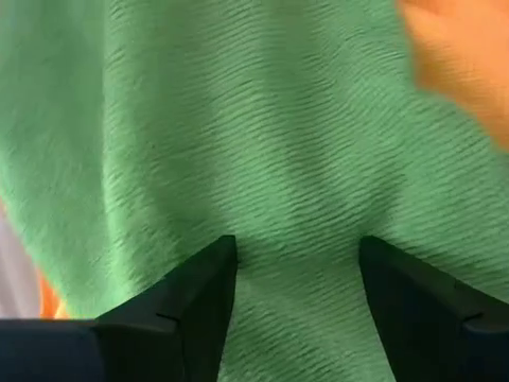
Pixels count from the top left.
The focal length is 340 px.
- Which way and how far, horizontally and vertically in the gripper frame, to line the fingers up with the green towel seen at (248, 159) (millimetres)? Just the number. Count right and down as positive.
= -17, -29
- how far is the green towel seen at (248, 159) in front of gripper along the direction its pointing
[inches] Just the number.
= 0.3
